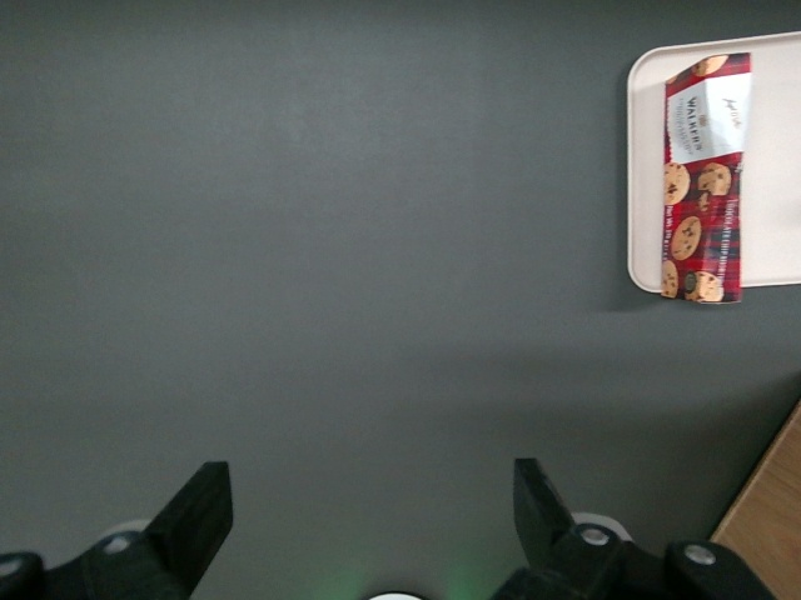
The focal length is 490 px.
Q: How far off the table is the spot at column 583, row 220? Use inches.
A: Its height is 0.0 inches.
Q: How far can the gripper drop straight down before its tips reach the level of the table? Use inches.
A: The tips are 17.0 inches up.
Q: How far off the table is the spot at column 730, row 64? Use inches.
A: Its height is 3.0 inches.
